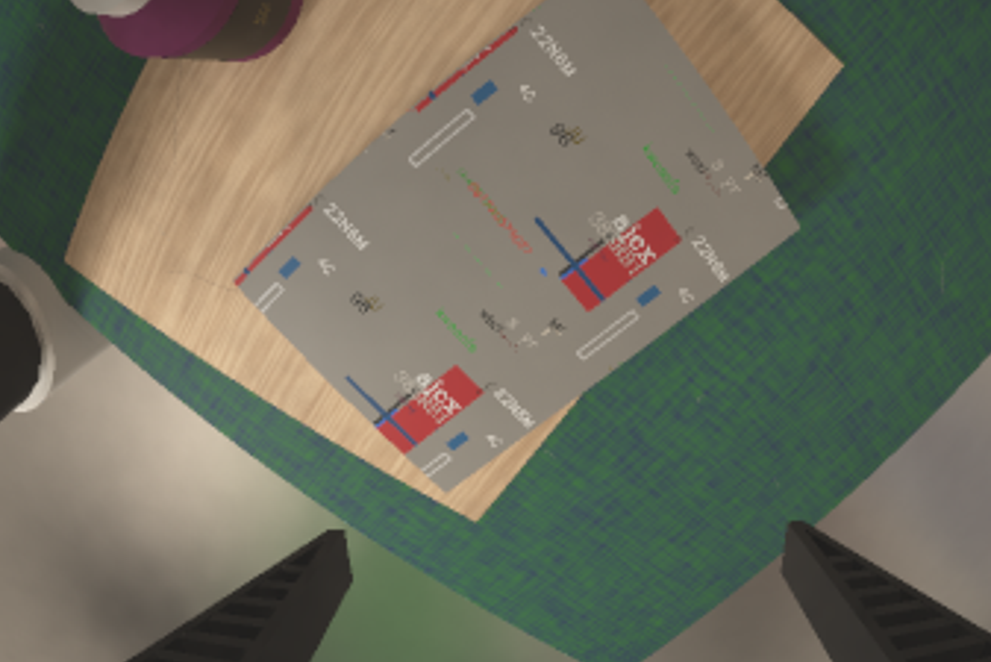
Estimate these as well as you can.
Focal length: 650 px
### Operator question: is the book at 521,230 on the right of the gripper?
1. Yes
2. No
2

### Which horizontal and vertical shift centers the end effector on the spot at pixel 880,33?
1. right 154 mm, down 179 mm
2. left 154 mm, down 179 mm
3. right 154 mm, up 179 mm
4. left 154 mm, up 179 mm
3

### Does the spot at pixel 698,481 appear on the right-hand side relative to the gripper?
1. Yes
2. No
1

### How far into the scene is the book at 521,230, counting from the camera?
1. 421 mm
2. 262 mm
2

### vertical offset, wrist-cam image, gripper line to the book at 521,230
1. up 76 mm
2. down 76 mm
1

